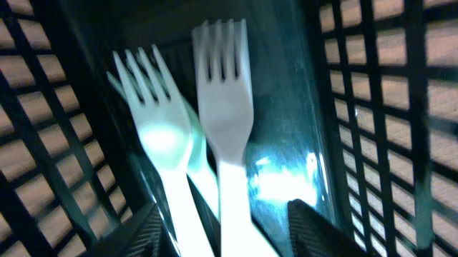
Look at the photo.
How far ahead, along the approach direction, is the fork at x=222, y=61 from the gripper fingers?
~4.1 centimetres
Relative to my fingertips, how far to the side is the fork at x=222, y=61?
Left 0.3 centimetres
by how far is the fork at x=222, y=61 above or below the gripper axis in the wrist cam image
Up 5.3 centimetres
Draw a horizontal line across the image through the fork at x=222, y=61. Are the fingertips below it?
Yes
